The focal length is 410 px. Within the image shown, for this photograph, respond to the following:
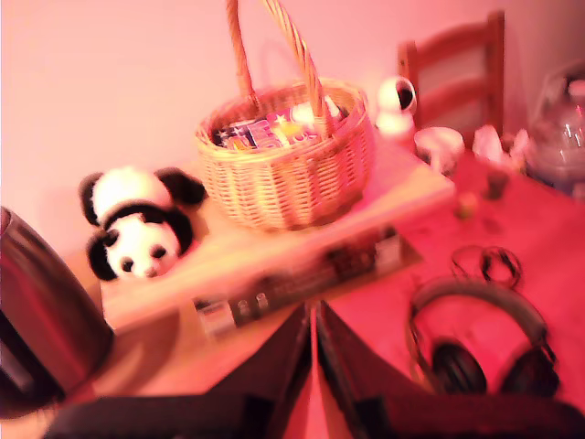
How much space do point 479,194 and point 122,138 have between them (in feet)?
2.076

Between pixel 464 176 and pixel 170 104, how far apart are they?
0.557 meters

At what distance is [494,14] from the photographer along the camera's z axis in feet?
3.439

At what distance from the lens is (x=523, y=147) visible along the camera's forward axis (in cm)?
104.2

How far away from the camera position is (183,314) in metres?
0.604

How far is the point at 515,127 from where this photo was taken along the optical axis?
53.95 inches

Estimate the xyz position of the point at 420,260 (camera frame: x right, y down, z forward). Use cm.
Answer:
(18.3, 5.0, 64.1)

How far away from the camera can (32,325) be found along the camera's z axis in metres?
0.463

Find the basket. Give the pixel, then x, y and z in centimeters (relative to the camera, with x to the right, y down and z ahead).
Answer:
(288,155), at (-1.5, -7.4, 41.8)

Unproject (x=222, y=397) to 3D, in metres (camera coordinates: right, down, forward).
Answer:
(-0.011, 0.024, 0.059)

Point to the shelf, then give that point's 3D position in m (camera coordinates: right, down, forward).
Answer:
(403, 197), at (0.131, -0.040, 0.540)

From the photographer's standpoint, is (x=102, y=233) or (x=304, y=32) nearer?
(x=102, y=233)

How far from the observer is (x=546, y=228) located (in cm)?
66.9

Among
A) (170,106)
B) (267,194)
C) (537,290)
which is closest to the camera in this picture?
(267,194)

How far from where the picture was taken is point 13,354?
1.461 feet

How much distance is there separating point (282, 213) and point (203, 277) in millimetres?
114

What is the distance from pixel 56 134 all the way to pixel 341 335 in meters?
0.677

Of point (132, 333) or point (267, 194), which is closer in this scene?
point (267, 194)

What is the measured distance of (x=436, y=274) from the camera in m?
0.616
